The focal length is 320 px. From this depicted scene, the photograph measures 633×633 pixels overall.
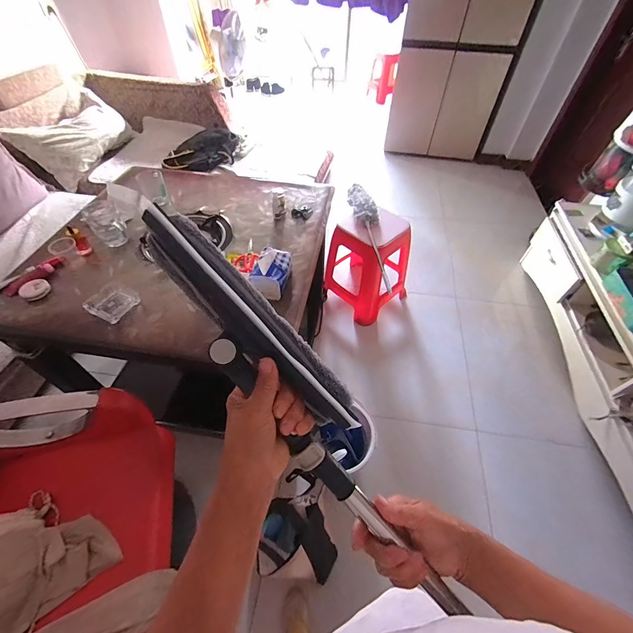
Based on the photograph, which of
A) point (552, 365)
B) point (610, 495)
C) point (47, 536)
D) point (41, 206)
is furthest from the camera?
point (41, 206)

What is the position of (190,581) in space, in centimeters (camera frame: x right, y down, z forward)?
(-9.2, 19.4, 23.2)

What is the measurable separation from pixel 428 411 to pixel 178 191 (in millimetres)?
1425

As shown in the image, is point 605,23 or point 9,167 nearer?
point 9,167

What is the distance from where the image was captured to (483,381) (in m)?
1.656

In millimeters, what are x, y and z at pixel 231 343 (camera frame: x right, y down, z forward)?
(-77, 25, 289)

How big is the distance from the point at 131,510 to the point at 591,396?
1.688 metres

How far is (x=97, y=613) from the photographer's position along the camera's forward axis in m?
0.690

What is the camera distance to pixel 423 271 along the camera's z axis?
2.375 meters

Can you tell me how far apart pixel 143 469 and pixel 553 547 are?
1.394 meters

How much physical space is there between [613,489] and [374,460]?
2.895 feet

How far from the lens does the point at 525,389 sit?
152.0 centimetres

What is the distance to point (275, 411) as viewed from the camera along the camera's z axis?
29.3 cm

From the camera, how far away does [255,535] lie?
0.268 m

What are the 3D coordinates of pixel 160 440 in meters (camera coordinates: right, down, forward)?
(-0.473, 0.375, 0.960)

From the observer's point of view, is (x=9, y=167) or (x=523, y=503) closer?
(x=523, y=503)

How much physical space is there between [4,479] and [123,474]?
329 mm

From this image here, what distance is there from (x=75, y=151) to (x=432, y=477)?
2.587 m

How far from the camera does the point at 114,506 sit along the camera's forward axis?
2.739 feet

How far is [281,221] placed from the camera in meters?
1.179

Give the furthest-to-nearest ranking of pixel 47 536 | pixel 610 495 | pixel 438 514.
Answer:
pixel 610 495, pixel 47 536, pixel 438 514

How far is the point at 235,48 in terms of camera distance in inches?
85.92

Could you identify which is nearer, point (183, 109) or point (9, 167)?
point (9, 167)
